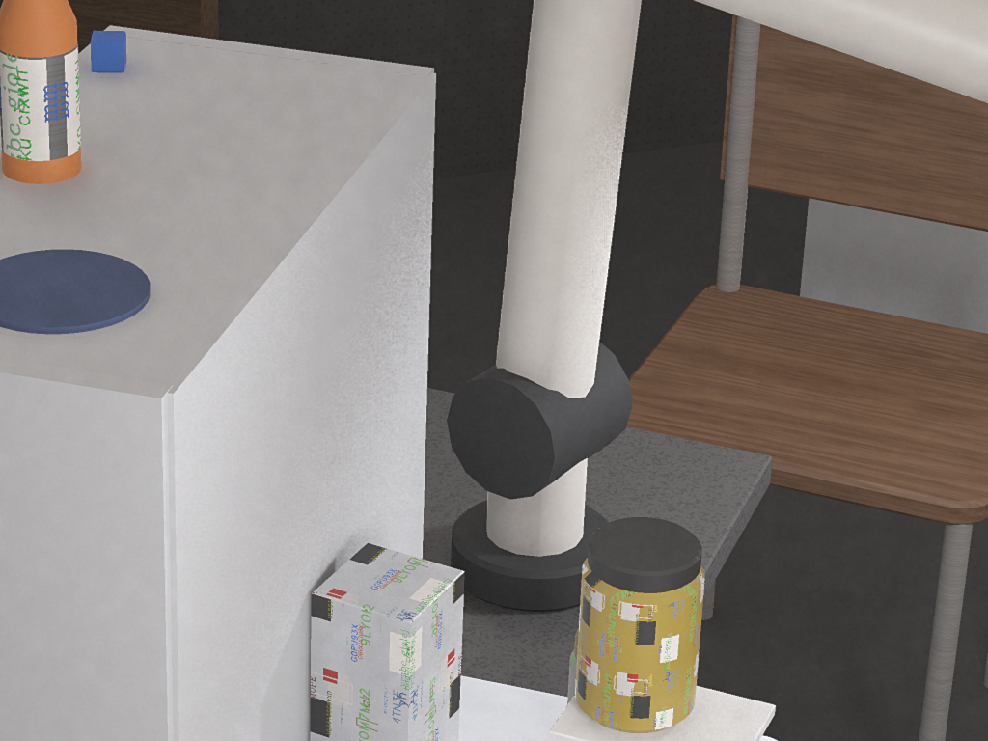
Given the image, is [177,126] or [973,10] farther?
[973,10]

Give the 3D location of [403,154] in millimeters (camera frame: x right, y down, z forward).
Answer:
(-58, -139, 1848)

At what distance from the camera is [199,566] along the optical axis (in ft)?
5.12

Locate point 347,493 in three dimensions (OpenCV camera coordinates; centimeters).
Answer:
(-9.4, 7.9, 183.9)

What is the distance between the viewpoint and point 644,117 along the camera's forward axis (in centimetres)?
497.6

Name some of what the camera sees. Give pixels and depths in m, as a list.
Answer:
- jar (640, 624): 1.681 m
- block (108, 51): 1.869 m

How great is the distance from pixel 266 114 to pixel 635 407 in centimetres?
137.6

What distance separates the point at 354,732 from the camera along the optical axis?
181.0 centimetres

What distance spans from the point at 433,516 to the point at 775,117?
118.3 cm

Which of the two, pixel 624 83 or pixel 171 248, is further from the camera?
pixel 624 83

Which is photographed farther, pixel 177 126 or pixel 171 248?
pixel 177 126

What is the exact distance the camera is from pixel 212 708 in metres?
1.62

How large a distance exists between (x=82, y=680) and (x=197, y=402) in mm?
173

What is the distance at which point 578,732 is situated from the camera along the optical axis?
1.72 m

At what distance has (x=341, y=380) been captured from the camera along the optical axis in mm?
1783

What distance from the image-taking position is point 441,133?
15.845ft

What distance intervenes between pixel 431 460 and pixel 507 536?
21.4 centimetres

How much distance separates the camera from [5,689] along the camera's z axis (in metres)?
1.58
